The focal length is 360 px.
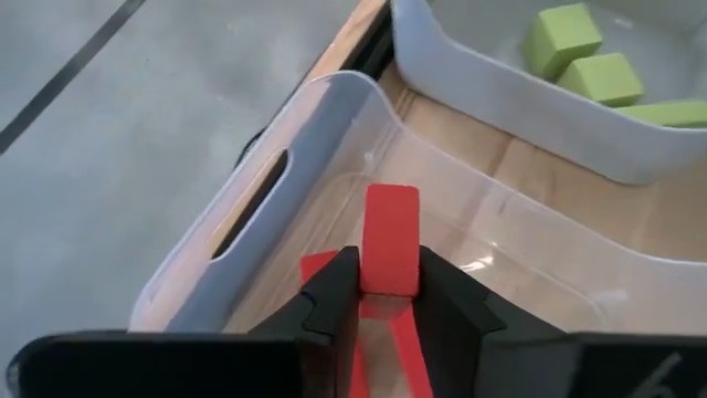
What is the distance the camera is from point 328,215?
216 mm

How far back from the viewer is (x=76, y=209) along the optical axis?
1.18 metres

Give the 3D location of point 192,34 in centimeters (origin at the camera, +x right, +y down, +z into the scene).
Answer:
(-64.1, -65.8, 139.5)

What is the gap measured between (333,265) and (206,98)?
1373 mm

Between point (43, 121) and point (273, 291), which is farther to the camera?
point (43, 121)

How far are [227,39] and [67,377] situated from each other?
156.4cm

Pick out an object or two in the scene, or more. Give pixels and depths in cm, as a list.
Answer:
- red block (393, 231): 9.1 cm

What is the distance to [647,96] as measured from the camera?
0.23 m

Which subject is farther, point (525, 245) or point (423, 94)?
point (423, 94)

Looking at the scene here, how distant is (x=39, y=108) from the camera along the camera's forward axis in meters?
1.32

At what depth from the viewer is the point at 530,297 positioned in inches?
7.71

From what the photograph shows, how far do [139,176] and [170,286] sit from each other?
1252 mm

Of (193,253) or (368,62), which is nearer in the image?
(193,253)

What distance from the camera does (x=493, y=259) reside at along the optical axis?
204mm

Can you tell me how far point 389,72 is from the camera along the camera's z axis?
9.73 inches

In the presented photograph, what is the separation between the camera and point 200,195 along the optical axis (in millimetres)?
1171

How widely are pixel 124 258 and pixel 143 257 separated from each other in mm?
61

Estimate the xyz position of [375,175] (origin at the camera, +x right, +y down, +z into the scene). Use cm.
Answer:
(1.2, -1.7, 22.3)
